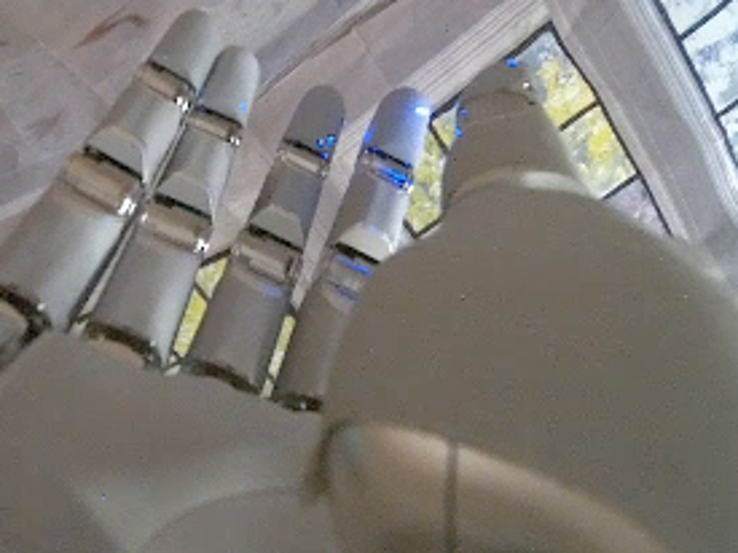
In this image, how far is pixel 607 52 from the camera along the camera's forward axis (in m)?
0.482

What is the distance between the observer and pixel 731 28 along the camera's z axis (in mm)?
491

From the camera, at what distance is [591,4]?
0.468m

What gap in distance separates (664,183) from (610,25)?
125 millimetres

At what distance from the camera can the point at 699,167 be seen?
52.6 centimetres

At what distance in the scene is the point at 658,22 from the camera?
1.577 feet

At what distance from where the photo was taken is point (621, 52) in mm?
483

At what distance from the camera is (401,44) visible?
457mm

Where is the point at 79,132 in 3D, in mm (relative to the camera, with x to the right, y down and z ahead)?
(-231, -106, 437)

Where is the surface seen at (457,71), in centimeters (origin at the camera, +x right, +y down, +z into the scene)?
(6.2, -14.5, 46.8)

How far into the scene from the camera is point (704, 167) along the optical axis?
1.730 ft

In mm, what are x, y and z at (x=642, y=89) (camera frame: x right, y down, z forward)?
(198, -132, 495)

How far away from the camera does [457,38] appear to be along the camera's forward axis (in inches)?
18.16
